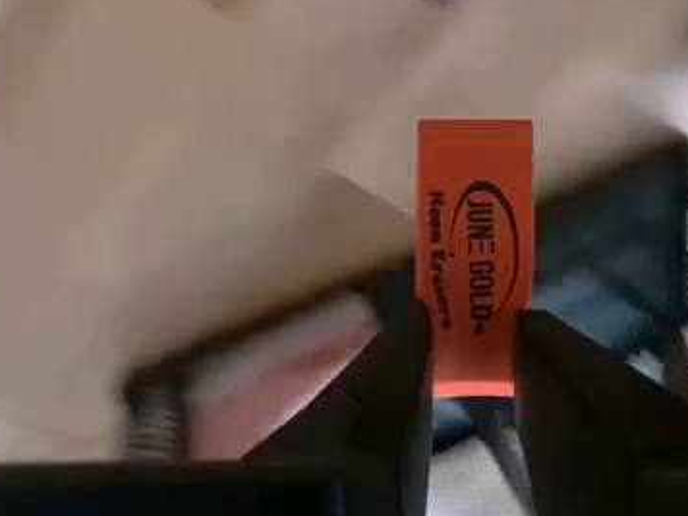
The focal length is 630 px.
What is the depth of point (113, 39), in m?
0.137
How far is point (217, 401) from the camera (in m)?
0.191
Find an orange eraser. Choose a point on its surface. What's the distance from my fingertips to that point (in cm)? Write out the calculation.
Where the fingertips would meet: at (480, 323), depth ≈ 10.9 cm
Orange eraser: at (474, 256), depth ≈ 9.7 cm
Ahead = object depth − fingertip depth = 9.7 − 10.9 = -1.2 cm
Right of the fingertips ≈ -0.2 cm
Down from the fingertips ≈ -1.2 cm
Total distance = √(ahead² + right² + down²) = √((-1.2)² + (-0.2)² + (-1.2)²) = 1.7 cm
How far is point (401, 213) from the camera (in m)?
0.190
